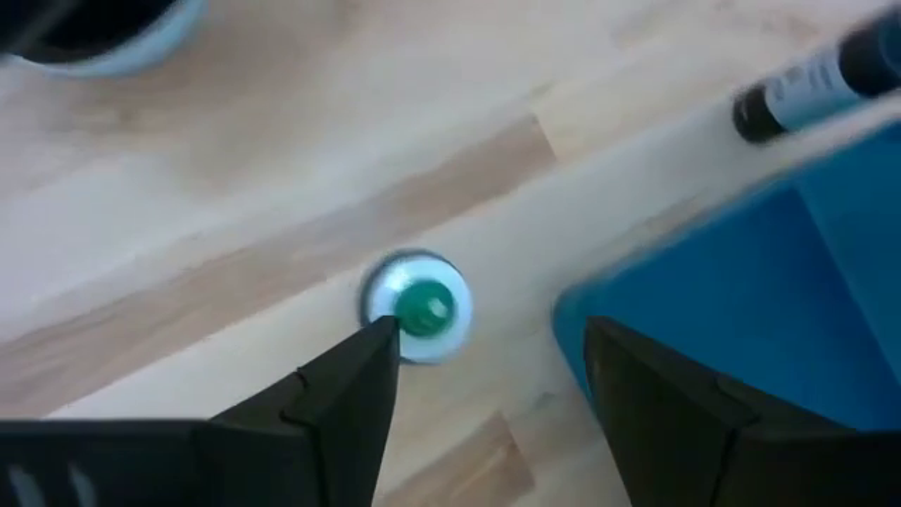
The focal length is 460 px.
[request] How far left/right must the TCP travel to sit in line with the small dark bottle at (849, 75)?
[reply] Right by 16.0cm
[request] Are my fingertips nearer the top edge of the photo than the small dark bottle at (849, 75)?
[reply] No
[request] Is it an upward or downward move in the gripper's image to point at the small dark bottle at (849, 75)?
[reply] Up
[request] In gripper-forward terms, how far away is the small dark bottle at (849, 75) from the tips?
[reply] 11.4cm
